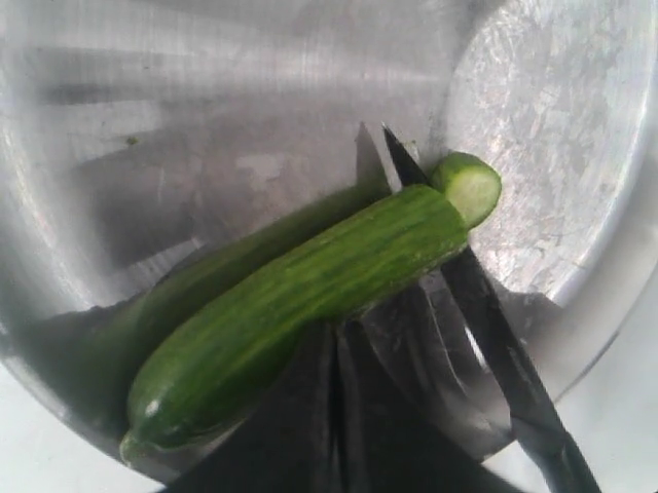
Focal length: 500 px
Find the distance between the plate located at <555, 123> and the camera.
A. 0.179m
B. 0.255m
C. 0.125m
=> A.
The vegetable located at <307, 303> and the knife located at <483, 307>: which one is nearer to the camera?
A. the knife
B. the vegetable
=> B.
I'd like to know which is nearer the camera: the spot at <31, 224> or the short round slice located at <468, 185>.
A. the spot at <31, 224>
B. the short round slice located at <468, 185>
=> A.
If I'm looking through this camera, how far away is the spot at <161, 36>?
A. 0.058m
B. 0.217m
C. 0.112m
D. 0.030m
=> C.
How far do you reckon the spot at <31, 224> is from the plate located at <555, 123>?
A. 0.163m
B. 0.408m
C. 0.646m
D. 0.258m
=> A.
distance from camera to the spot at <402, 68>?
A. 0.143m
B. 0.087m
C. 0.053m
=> A.
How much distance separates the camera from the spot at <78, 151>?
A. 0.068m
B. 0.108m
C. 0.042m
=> B.
